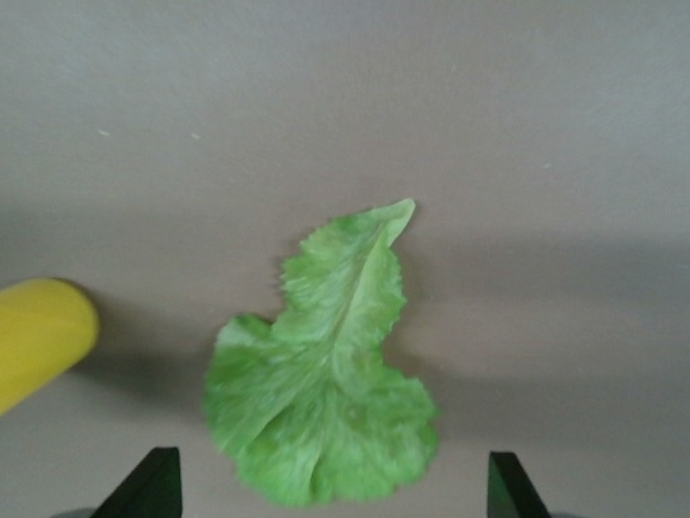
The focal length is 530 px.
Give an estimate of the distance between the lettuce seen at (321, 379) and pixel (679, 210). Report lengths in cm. approximately 19.1 cm
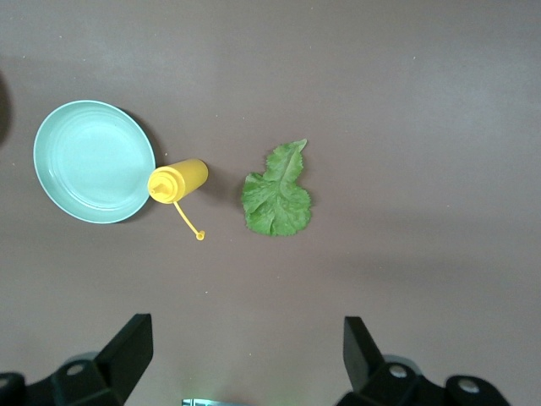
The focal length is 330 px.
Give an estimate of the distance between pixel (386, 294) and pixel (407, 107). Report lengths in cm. approximately 32.3 cm
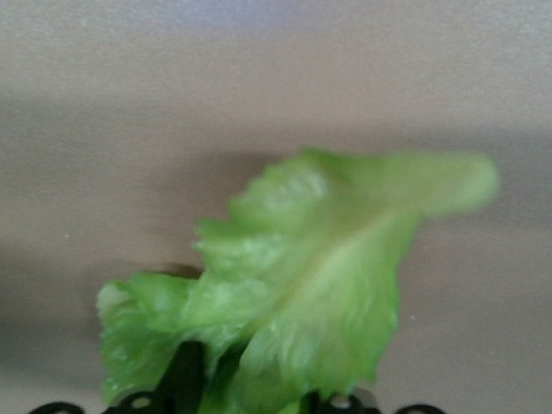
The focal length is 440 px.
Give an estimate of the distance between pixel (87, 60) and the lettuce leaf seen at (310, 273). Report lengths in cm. approximately 9.0 cm
